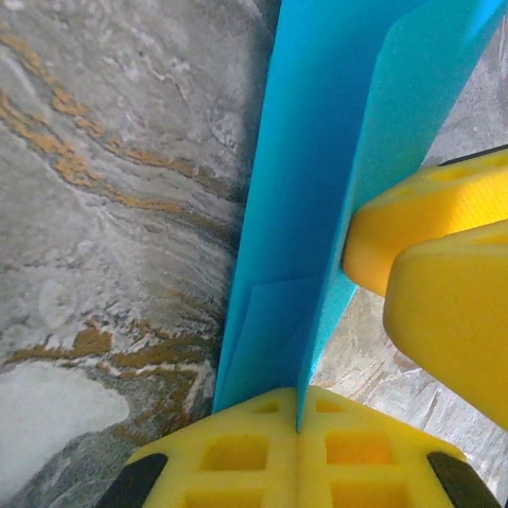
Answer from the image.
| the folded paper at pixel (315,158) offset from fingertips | Right by 0.4 cm, then up by 5.3 cm, then forward by 1.3 cm |
